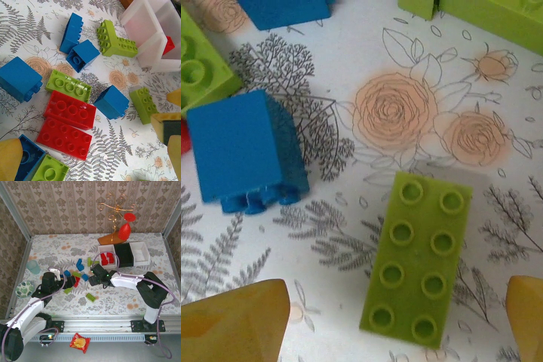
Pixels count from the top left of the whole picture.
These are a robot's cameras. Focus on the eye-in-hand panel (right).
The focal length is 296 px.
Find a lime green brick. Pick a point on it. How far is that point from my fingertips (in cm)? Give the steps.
Where the fingertips would meet: pixel (398, 293), depth ≈ 9.3 cm
Lime green brick: pixel (418, 259), depth ≈ 11.3 cm
Forward = object depth - fingertip depth = 11.3 - 9.3 = 2.0 cm
Right of the fingertips ≈ 0.8 cm
Down from the fingertips ≈ -0.5 cm
Total distance = √(forward² + right² + down²) = √(2.0² + 0.8² + (-0.5)²) = 2.2 cm
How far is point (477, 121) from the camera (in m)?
0.14
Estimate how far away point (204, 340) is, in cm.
5.8
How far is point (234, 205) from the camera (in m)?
0.11
